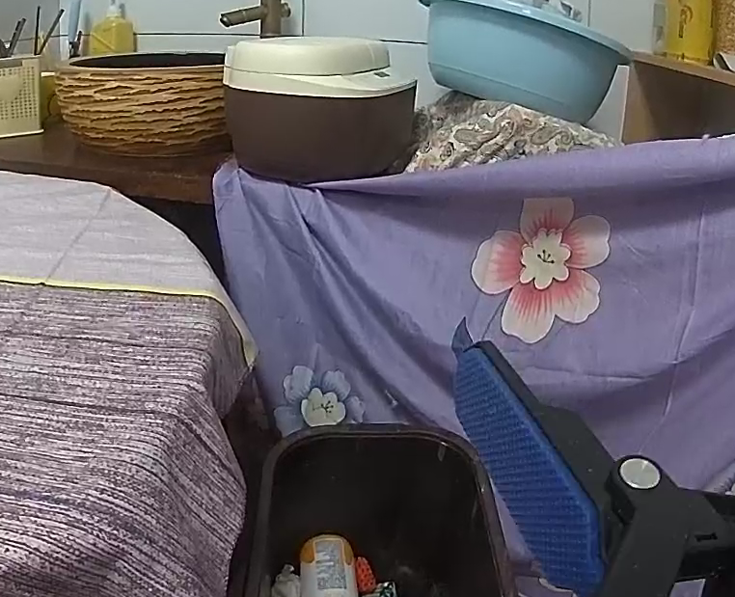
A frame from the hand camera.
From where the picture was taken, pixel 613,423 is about 584 millimeters away.
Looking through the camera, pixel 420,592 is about 649 millimeters away.
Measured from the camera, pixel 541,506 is 91 millimeters away.
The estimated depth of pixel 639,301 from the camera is 551 millimeters.
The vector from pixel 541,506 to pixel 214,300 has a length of 428 millimeters.
